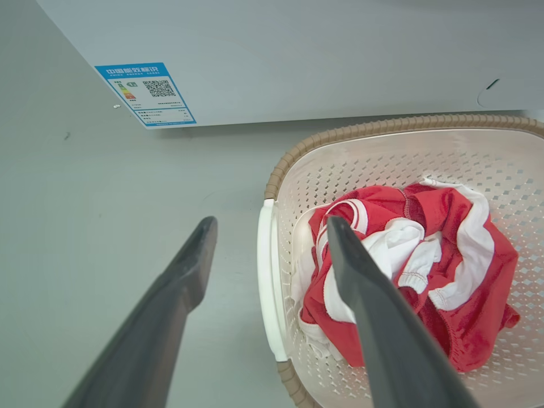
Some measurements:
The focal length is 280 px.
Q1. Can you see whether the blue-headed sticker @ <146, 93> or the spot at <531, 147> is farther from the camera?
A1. The blue-headed sticker @ <146, 93> is the more distant one.

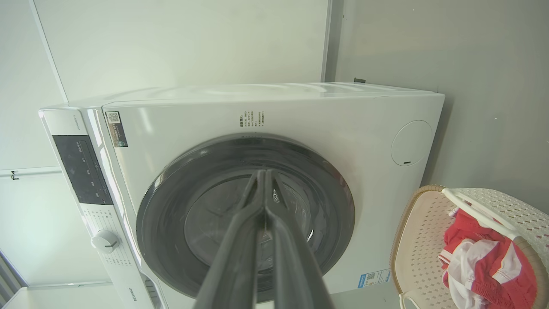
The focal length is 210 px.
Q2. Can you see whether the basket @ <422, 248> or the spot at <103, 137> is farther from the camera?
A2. The basket @ <422, 248> is the more distant one.

